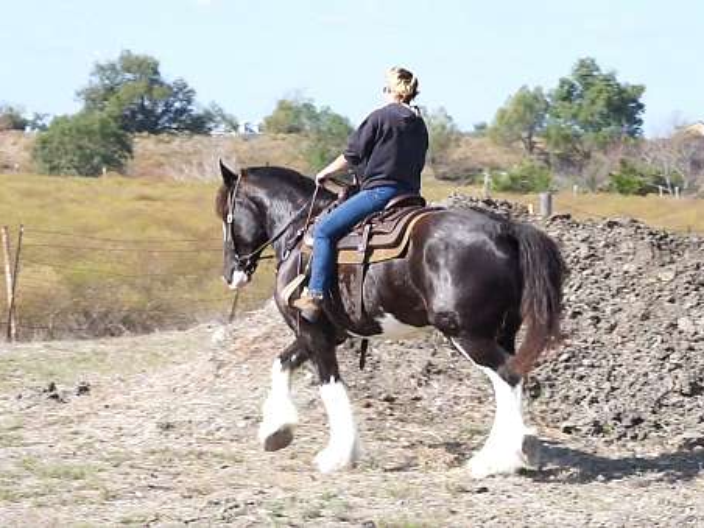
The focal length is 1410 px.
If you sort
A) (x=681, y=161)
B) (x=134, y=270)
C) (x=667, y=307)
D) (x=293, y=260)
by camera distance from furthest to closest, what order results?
(x=681, y=161)
(x=134, y=270)
(x=667, y=307)
(x=293, y=260)

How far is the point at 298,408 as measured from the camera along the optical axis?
11.1 metres

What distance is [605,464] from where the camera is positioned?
31.4 ft

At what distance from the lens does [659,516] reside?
792 centimetres

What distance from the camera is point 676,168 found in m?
62.1

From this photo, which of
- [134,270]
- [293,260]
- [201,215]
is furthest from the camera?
[201,215]

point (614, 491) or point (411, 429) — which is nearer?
point (614, 491)

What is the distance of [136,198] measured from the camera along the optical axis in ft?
127

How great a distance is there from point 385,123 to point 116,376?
21.2ft

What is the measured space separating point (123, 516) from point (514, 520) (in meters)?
2.20

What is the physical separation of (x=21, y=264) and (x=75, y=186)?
13.9 m

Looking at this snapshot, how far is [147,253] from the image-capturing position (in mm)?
28497

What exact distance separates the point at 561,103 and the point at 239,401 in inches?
2542

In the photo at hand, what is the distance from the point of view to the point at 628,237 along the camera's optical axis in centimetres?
1373

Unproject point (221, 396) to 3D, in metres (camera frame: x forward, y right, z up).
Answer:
(11.82, -1.09, -1.11)

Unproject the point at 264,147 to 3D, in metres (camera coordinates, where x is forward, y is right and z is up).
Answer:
(72.10, -4.51, 5.98)

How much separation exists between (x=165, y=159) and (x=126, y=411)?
56.1 m

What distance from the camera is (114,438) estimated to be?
36.0 ft

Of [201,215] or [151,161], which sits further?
[151,161]

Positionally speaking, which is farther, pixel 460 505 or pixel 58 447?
pixel 58 447

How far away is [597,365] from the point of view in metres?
11.4

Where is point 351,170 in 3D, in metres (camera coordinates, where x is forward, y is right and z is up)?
(9.61, -0.01, 0.64)

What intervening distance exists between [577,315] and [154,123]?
6599 centimetres
